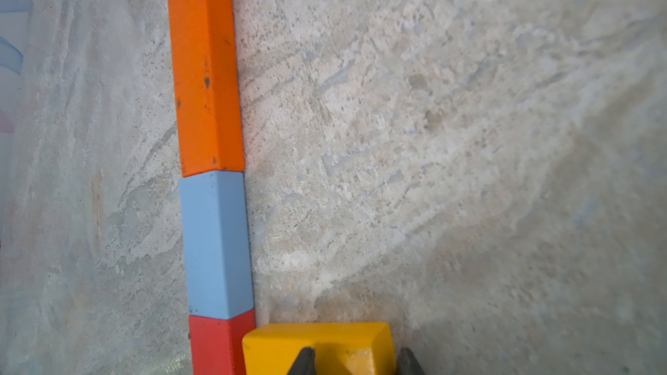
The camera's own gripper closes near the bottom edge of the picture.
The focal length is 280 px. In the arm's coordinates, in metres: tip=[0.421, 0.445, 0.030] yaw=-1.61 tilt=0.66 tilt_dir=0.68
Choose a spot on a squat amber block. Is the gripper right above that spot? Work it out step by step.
Squat amber block: pixel (279, 356)
Where the gripper would land: (360, 363)
Error right in the picture ≈ -0.030 m
Error up in the picture ≈ -0.002 m
Picture right, in the arm's axes = (cos(yaw), sin(yaw)) = (cos(-1.61), sin(-1.61)) = (-0.039, -0.999)
Picture up, in the arm's axes = (-sin(yaw), cos(yaw)) = (0.999, -0.039)
Move = error right × picture right + error up × picture up = -0.030 × (-0.039, -0.999) + (-0.002) × (0.999, -0.039) = (-0.001, 0.030) m
New position = tip + move = (0.421, 0.445) + (-0.001, 0.030) = (0.420, 0.475) m
Distance to move = √((-0.001)² + 0.030²) = 0.030 m
Lined up (within 0.02 m)? 0.030 ≥ 0.02, so no
